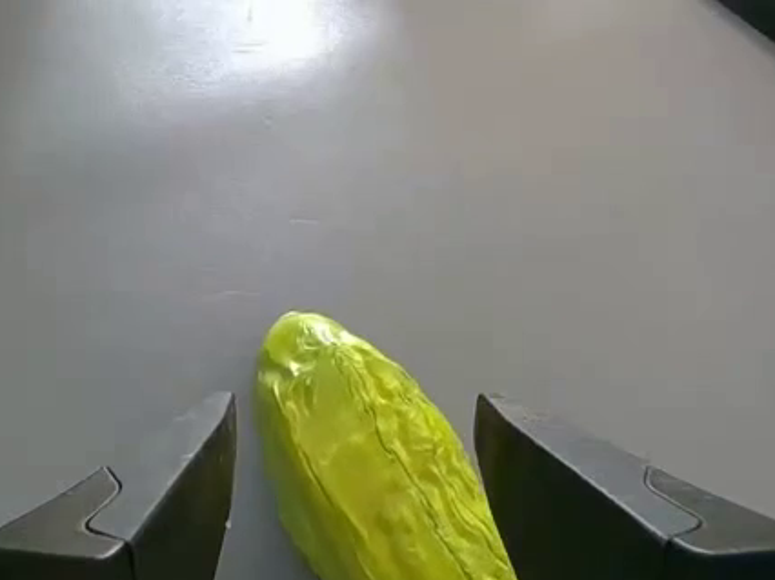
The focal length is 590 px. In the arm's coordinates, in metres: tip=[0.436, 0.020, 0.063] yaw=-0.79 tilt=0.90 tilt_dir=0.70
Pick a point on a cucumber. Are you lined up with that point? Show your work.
Cucumber: pixel (384, 482)
Where the gripper would land if it went straight down: (355, 476)
Gap right in the picture: about 0.006 m
Gap up in the picture: about -0.002 m
Picture right, in the arm's axes = (cos(yaw), sin(yaw)) = (cos(-0.79), sin(-0.79)) = (0.704, -0.710)
Picture up, in the arm's axes = (-sin(yaw), cos(yaw)) = (0.710, 0.704)
Move = gap right * picture right + gap up * picture up = 0.006 * (0.704, -0.710) + (-0.002) * (0.710, 0.704) = (0.003, -0.006) m
Goal = tip + move = (0.436, 0.020) + (0.003, -0.006) = (0.439, 0.014) m
Length of the move = sqrt(0.003^2 + (-0.006)^2) = 0.007 m
Lined up (within 0.02 m)? 0.007 < 0.02, so yes
